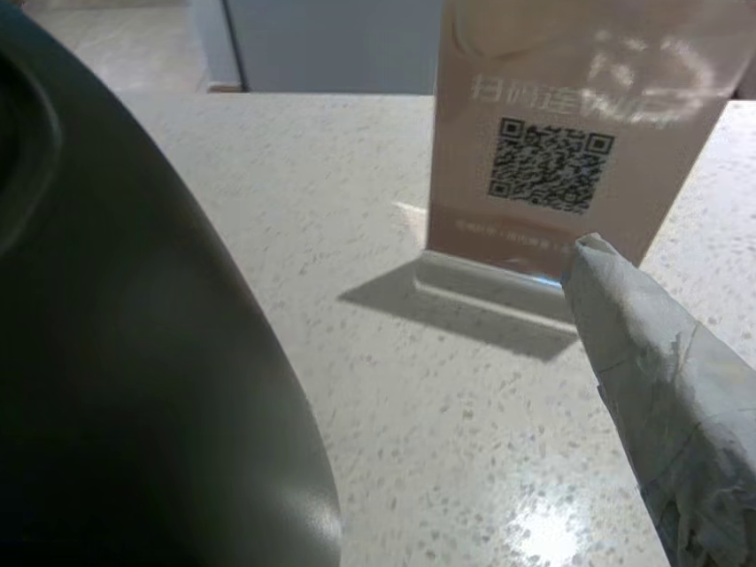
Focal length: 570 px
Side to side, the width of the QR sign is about 4.2 centimetres.
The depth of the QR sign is 23.6 centimetres.
